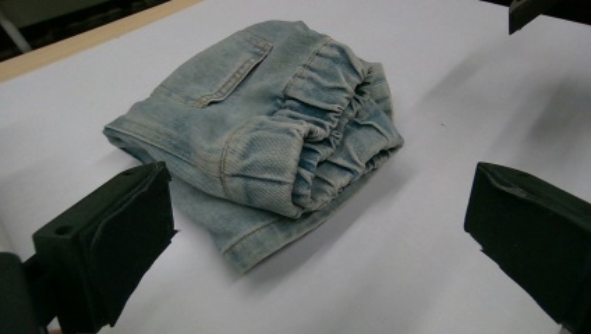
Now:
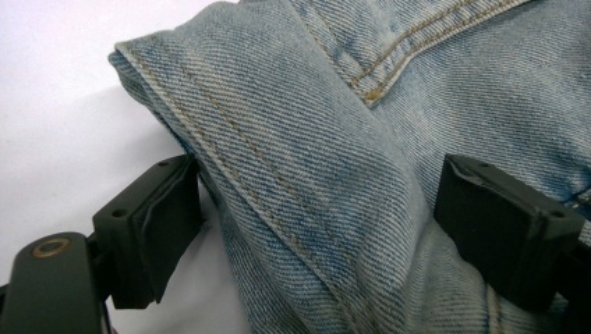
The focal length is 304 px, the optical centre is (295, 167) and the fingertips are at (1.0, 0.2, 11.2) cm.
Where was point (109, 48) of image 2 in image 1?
[102, 128]
